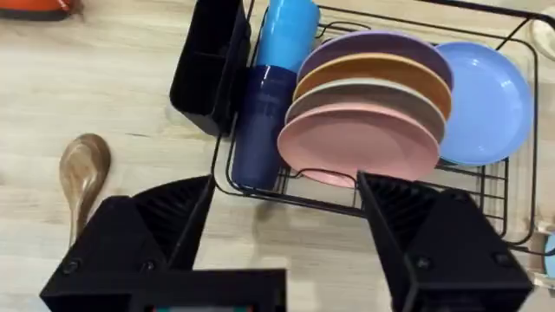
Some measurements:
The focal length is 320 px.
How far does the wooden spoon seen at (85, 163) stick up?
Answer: 2.0 cm
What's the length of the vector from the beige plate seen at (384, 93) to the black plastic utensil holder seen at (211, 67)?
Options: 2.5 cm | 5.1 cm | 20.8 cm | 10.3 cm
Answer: 20.8 cm
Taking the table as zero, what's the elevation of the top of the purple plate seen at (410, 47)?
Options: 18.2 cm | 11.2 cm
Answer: 18.2 cm
